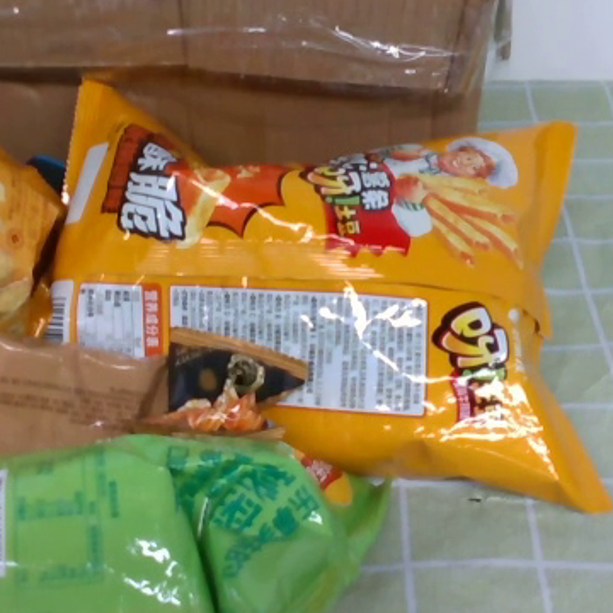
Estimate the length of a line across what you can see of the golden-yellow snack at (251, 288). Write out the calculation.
Physical size ≈ 20.7 cm
Edge pixels: (53, 271), (548, 314)
Size in pixels = √((548 − 53)² + (314 − 271)²) = 497 px
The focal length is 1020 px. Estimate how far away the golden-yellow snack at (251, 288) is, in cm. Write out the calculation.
Depth = focal length × physical size / size in pixels = 1020 × 20.7 / 497 = 42.5 cm
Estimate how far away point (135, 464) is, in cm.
31.1
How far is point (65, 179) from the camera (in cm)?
44.3
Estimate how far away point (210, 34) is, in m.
0.44
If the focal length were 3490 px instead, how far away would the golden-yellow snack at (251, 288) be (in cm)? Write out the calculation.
Depth = focal length × physical size / size in pixels = 3490 × 20.7 / 497 = 145.4 cm
